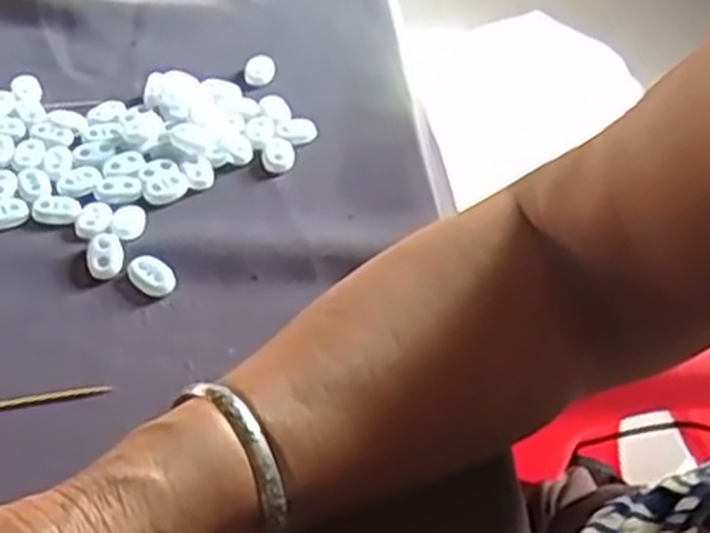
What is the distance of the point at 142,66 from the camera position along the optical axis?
53.9 centimetres

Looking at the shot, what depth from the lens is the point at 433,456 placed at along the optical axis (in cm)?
34.4

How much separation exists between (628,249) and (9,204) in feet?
0.877

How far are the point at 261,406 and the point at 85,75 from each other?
29.5cm

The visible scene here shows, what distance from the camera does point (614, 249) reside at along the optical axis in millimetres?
337

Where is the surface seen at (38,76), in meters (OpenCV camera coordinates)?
(-0.173, -0.104, 0.520)

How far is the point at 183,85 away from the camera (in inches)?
20.57

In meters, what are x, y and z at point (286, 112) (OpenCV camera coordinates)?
(-0.038, -0.080, 0.518)

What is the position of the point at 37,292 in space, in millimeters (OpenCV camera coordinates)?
(-137, 11, 406)

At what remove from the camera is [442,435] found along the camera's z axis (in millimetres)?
346

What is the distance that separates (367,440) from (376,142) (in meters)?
0.227

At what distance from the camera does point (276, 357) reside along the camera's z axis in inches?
12.86

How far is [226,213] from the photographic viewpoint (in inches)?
18.19

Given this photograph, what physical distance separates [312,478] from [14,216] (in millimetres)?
211

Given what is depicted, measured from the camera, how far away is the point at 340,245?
0.452 m

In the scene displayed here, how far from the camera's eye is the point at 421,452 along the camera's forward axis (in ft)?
1.118
